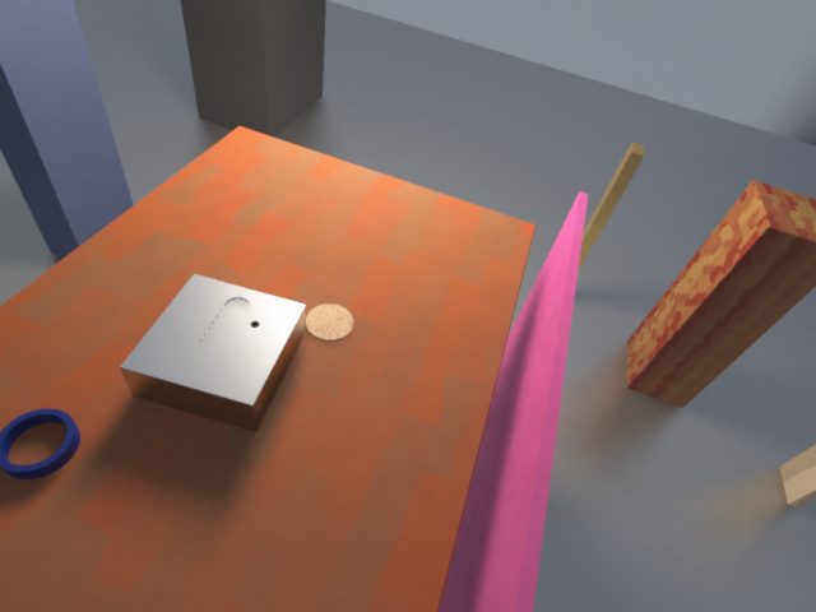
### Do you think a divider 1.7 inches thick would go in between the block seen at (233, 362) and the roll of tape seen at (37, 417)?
Yes.

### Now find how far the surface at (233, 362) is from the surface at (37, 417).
Roughly 10.9 inches.

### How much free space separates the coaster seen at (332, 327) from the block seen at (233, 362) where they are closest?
Roughly 0.3 inches.

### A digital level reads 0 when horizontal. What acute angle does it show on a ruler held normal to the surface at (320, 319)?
Roughly 90 degrees.

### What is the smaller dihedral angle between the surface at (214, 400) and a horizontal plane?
Roughly 89 degrees.

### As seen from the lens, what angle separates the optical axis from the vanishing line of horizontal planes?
Roughly 47 degrees.

